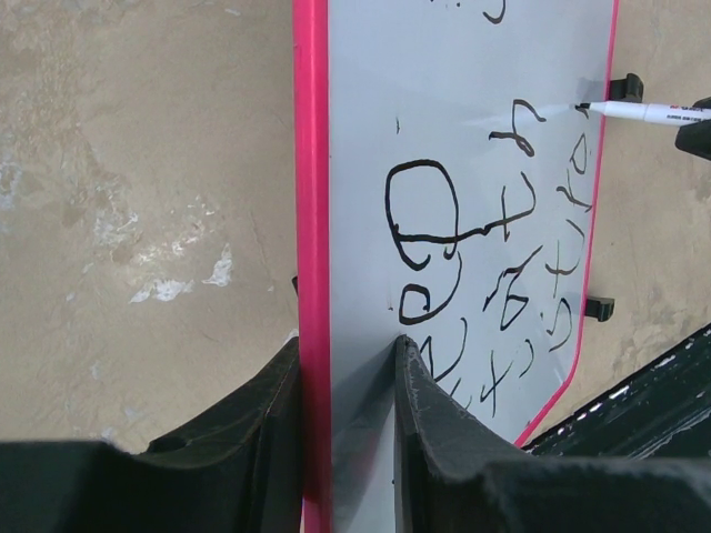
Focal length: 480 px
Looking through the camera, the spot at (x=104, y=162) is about 11.8 inches away.
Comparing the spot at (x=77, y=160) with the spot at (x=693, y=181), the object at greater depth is the spot at (x=693, y=181).
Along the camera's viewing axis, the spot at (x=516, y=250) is 8.5 inches out.
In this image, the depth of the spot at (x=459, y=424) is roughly 3.3 inches.
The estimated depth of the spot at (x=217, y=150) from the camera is 12.0 inches.
